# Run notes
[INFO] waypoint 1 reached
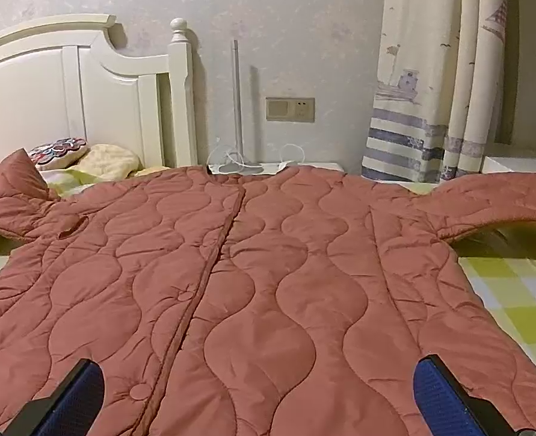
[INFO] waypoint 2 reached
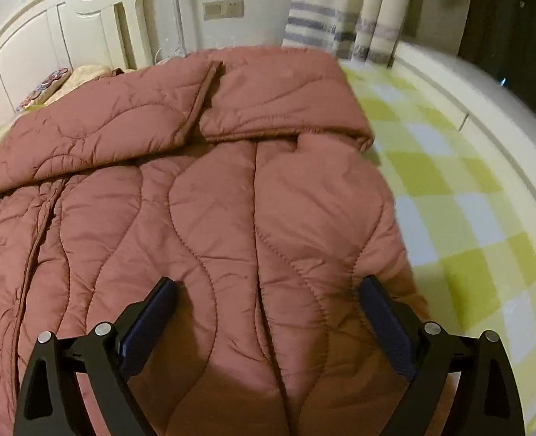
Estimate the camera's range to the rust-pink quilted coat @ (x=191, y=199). roughly 140 mm
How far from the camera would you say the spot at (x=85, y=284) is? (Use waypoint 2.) roughly 106 mm
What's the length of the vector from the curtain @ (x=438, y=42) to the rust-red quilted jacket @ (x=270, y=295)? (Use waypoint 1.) roughly 793 mm
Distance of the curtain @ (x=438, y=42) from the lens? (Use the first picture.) roughly 766 mm
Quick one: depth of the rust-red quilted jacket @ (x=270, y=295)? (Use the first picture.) roughly 304 mm
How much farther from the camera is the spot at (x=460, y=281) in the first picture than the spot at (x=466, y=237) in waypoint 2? 160 mm
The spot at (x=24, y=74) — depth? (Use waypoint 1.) roughly 1242 mm
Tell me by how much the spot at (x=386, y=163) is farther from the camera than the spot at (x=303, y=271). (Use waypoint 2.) roughly 72 mm
